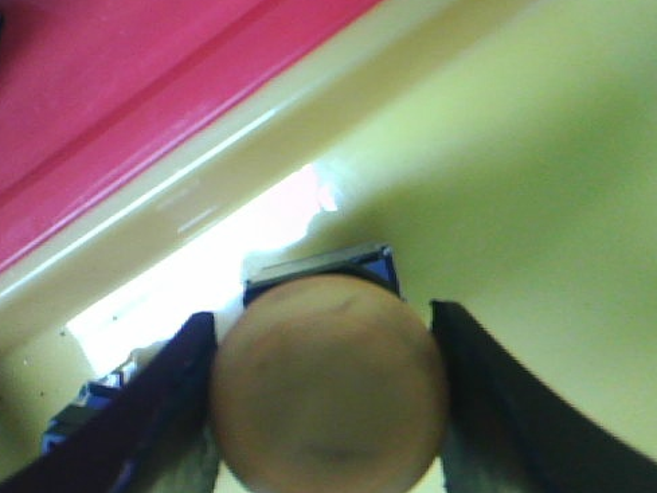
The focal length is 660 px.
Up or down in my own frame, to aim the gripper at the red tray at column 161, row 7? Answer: Up
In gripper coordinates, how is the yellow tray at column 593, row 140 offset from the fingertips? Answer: 7.0 cm to the right, 1.8 cm up and 7.4 cm forward
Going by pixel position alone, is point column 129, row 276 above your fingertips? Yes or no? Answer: Yes
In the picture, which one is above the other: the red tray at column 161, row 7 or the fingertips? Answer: The red tray at column 161, row 7
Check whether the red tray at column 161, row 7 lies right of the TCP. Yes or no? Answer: No
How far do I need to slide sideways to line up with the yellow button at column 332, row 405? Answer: 0.1 cm to the left
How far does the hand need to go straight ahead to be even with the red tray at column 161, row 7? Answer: Around 9.8 cm
